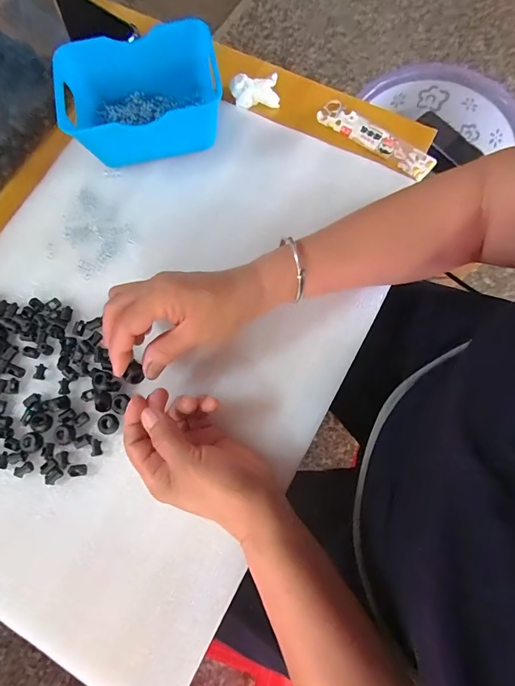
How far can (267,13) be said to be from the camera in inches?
39.72

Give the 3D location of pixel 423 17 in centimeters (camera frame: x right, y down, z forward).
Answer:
(41.3, -80.8, 97.7)

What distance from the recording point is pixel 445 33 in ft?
3.29

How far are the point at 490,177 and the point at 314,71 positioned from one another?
3.053 feet

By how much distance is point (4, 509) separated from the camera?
330 millimetres

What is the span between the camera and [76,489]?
0.34 m

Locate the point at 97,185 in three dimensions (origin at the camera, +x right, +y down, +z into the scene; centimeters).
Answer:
(-16.7, -16.4, 40.9)

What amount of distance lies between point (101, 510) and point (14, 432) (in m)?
0.11

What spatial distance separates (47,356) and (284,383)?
8.80 inches

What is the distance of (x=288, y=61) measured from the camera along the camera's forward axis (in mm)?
1018

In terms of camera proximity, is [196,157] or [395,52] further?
[395,52]

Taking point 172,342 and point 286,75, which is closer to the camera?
point 172,342

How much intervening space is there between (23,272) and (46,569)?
26.9 centimetres

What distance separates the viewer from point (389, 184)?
0.41 m

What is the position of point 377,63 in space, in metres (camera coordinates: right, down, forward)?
(0.304, -0.708, 0.997)

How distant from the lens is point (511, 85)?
100.7cm

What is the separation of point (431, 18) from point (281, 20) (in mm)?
378

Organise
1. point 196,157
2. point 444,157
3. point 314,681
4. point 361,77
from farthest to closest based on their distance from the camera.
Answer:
point 361,77 → point 444,157 → point 196,157 → point 314,681

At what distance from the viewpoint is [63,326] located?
37.3 centimetres

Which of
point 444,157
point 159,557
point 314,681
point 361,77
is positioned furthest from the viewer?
point 361,77

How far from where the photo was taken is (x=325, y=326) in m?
0.37

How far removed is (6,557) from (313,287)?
0.33 metres

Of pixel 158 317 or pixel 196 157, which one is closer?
pixel 158 317
